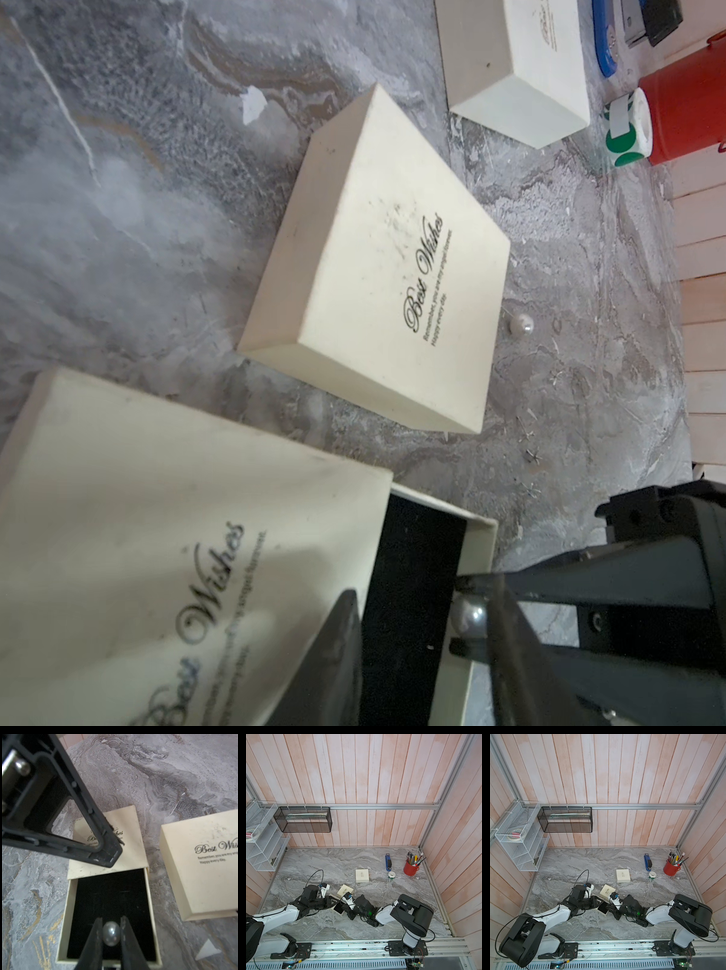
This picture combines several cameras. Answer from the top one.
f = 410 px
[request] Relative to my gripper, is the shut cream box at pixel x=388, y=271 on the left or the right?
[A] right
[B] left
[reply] [B] left
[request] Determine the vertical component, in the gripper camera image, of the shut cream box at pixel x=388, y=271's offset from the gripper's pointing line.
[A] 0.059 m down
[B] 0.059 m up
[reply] [B] 0.059 m up
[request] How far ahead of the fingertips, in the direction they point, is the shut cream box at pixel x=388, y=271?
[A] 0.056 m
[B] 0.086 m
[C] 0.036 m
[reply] [A] 0.056 m
